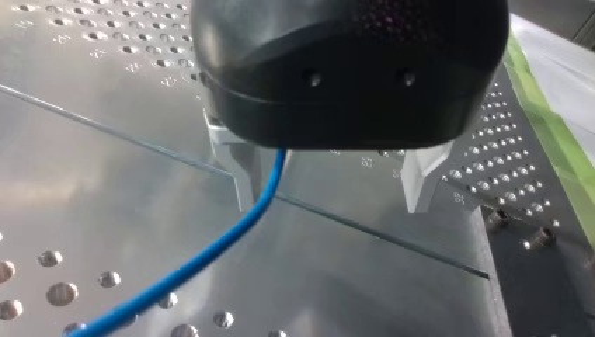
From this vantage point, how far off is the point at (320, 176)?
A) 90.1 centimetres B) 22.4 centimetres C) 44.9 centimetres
B) 22.4 centimetres
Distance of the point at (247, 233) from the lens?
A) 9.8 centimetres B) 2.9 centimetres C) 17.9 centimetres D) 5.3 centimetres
C) 17.9 centimetres
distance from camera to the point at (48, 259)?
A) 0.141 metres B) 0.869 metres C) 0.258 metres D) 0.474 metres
A) 0.141 metres
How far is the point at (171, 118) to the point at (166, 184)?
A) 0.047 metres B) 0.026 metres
A) 0.047 metres
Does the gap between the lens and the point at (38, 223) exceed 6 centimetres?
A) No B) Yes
B) Yes
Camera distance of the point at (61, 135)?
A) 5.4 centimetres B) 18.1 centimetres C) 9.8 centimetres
B) 18.1 centimetres
